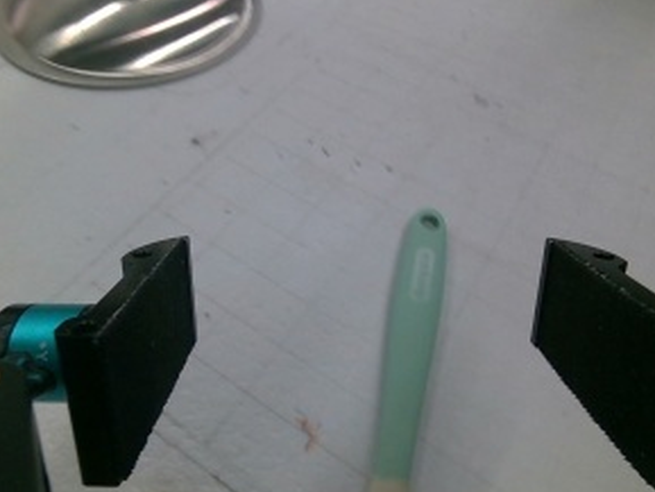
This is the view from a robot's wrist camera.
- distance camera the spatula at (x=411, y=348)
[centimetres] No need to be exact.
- The camera is 18 cm from the spatula at (x=411, y=348).
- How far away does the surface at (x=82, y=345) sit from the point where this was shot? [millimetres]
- 66 mm, roughly.
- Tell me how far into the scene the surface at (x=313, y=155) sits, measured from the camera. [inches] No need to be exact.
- It's about 9 in away.
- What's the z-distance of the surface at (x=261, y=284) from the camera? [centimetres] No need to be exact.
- 19 cm from the camera.
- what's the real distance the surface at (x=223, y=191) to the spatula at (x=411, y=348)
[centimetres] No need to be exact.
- approx 10 cm
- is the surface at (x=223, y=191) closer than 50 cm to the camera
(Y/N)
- Y
